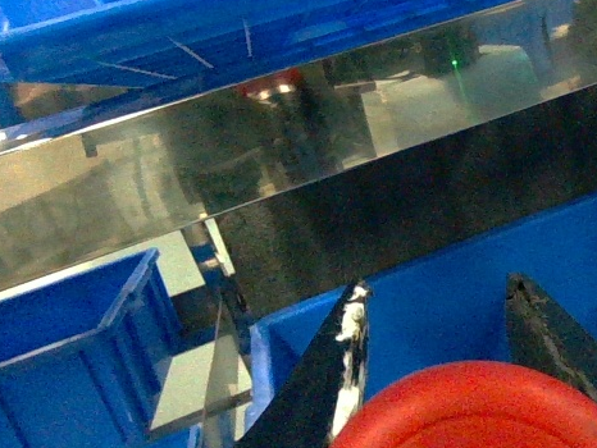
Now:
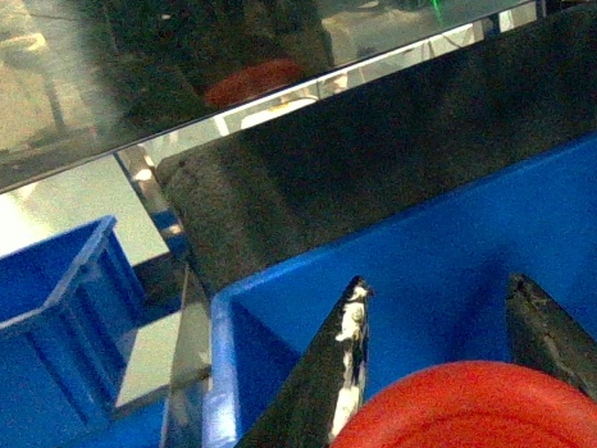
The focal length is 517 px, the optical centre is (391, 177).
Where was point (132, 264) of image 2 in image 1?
[171, 295]
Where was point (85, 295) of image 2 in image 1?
[131, 320]
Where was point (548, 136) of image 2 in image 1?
[558, 191]
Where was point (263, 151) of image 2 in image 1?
[303, 199]
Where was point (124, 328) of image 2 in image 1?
[162, 355]
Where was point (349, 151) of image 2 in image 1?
[377, 200]
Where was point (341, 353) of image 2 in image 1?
on the gripper
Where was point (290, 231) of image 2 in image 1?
[323, 268]
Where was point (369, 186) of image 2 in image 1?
[394, 231]
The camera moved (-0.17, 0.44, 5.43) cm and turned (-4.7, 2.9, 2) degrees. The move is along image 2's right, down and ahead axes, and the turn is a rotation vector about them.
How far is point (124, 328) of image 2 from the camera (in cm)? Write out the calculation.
Same point in image 1: (162, 355)
Lens distortion: small
Without the rotation = (162, 355) rotated by (4.7, -2.9, -2) degrees = (142, 321)
Disparity in x = 142 - 124 = 18 px
Pixels from centre = 142 - 391 = -249 px
Depth = (focal length × move right - pixels from centre × move ahead) / disparity = (517 × (-0.17) - (-249) × 5.43) / 18 = (-87.89 - (-1352.07)) / 18 = 1264.18 / 18 = 70.2 cm
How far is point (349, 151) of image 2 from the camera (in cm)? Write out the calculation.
Same point in image 1: (377, 200)
Lens distortion: small
Without the rotation = (377, 200) rotated by (4.7, -2.9, -2) degrees = (351, 159)
Disparity in y = 159 - 151 = 8 px, too small to triangulate
Estimated depth ≈ 40.7 cm
